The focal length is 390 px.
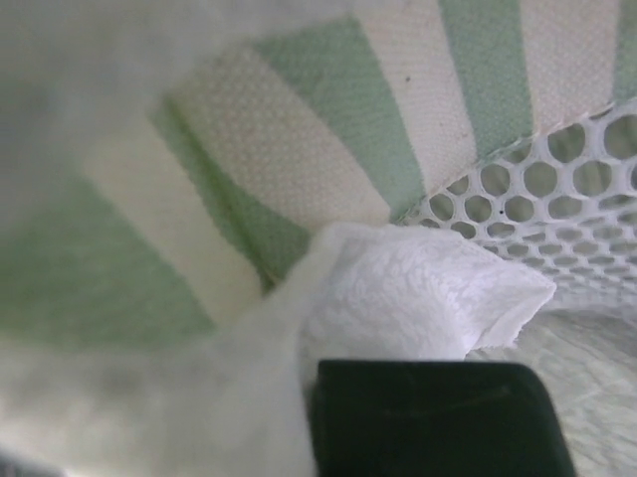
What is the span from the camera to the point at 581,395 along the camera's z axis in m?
0.249

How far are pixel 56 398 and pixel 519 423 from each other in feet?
0.122

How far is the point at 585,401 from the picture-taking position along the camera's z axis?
0.247 meters

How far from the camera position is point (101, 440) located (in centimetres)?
3.0

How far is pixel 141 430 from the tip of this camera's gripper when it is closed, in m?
0.119

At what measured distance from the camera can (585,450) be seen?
9.76 inches

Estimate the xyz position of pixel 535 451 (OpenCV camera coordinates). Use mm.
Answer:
(16, 16, 29)

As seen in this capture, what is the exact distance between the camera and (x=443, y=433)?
0.097ft

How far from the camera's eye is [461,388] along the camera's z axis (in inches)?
1.26

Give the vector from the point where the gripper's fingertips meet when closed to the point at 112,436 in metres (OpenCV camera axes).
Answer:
(-0.011, -0.003, -0.119)

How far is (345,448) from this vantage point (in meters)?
0.030

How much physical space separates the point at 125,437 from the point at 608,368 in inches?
11.51

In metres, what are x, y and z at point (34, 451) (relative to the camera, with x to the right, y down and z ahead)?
(-0.022, 0.016, 0.029)

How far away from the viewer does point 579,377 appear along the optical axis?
0.249 meters

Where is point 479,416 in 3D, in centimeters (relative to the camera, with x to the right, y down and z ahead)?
(1.2, 1.4, 3.0)

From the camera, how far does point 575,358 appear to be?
0.251 metres
